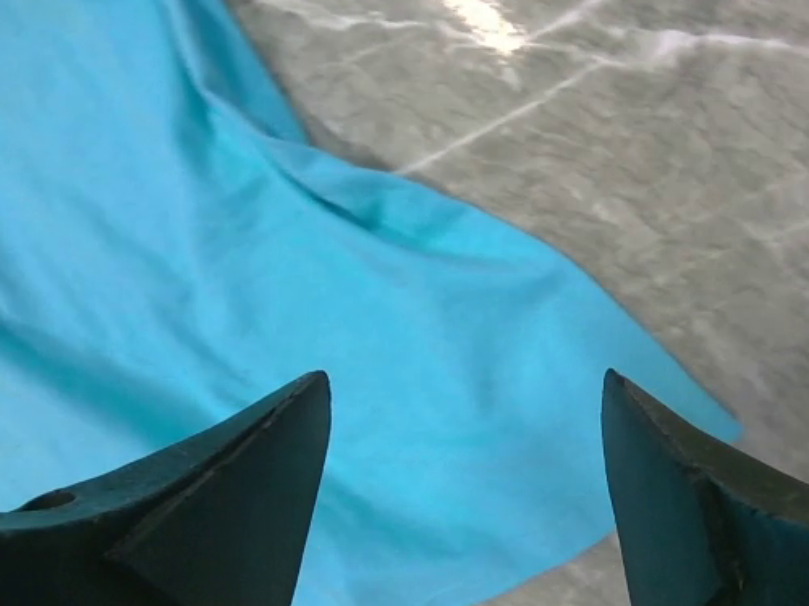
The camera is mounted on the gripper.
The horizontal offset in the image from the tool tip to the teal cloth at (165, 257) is 12.9cm to the left.
